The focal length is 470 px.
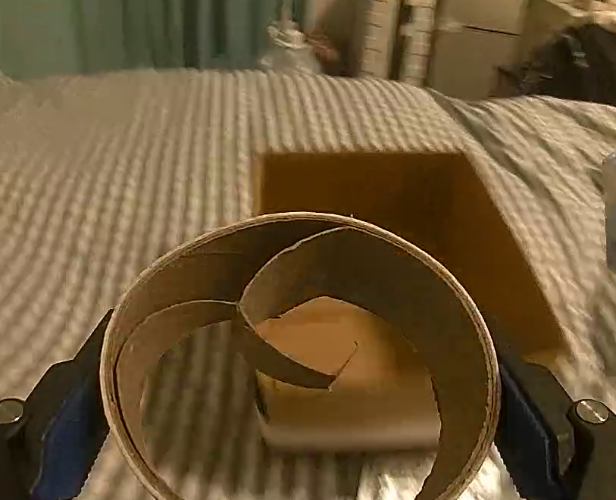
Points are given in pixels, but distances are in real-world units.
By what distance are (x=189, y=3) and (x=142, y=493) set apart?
229.5 centimetres

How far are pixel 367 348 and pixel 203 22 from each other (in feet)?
7.093

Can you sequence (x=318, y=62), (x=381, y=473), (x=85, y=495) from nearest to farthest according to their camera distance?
(x=85, y=495) → (x=381, y=473) → (x=318, y=62)

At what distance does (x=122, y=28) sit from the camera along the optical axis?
200.5 cm

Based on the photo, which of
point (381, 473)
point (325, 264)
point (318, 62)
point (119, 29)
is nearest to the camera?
point (325, 264)

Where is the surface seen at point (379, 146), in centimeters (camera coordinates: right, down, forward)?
(9.2, -13.1, 58.1)

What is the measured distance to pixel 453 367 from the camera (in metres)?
0.111

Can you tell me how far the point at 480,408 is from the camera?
92mm

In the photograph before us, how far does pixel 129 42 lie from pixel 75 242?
6.728 ft

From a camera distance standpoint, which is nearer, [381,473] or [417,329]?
[417,329]

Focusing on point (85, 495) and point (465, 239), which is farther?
point (465, 239)

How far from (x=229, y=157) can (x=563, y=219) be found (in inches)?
16.39

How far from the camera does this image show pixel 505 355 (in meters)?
0.095

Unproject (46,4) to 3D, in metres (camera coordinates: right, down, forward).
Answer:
(-0.860, -0.775, 1.194)

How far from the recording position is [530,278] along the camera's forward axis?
0.973ft

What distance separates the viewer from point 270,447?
0.994ft

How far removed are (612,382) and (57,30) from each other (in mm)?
1721

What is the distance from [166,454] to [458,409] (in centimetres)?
25.1

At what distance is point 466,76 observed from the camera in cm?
191.6

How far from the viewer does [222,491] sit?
28.3cm

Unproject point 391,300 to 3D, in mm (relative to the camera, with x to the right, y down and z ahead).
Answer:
(22, 14, 122)

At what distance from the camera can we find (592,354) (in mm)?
391

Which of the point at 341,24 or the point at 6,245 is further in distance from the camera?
the point at 341,24
